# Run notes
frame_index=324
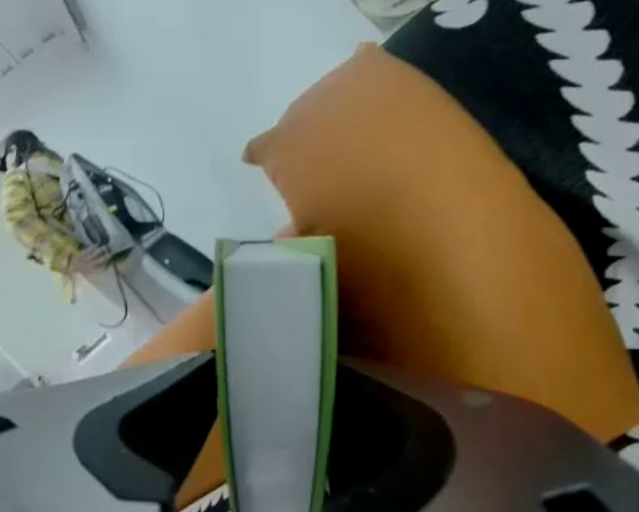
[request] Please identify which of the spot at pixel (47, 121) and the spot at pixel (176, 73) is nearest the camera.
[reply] spot at pixel (176, 73)
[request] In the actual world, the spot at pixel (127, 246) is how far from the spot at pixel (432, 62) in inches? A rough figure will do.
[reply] 35
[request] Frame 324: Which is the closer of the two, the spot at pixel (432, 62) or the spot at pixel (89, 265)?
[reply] spot at pixel (432, 62)
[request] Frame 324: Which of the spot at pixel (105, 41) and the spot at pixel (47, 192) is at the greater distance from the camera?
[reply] spot at pixel (105, 41)
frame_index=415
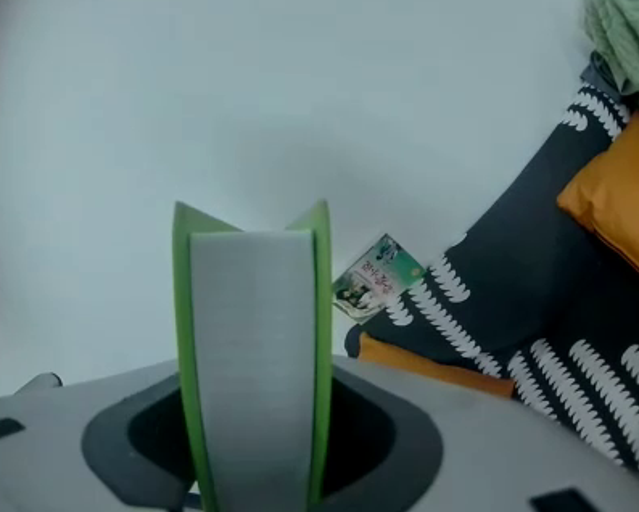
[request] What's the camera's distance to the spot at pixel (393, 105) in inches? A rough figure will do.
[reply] 17
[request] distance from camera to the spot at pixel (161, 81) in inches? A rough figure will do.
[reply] 16
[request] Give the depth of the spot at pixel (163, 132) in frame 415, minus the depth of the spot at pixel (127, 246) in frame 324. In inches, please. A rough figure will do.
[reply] -7
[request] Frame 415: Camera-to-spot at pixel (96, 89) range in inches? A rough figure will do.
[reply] 15
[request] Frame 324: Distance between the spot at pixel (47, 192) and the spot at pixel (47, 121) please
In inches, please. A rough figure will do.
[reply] 65
